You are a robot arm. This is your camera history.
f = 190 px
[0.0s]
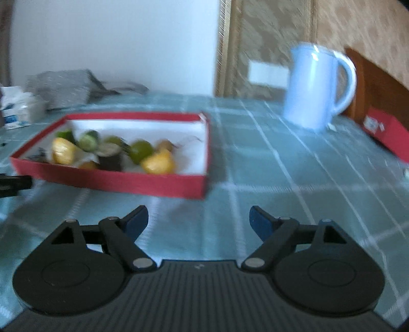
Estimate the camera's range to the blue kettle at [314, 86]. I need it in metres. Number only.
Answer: 0.409
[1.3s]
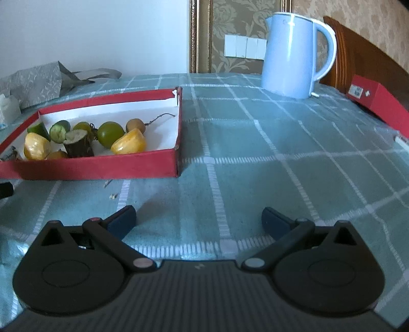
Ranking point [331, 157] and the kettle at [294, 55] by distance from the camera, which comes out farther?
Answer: kettle at [294, 55]
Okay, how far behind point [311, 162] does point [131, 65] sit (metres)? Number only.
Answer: 0.477
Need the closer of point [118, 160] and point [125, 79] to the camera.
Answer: point [118, 160]
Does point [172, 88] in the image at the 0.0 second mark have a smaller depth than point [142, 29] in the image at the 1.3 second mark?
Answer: no
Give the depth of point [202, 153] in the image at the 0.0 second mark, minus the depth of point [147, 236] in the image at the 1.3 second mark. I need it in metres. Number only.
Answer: 0.157
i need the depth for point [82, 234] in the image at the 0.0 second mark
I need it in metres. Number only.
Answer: 0.068
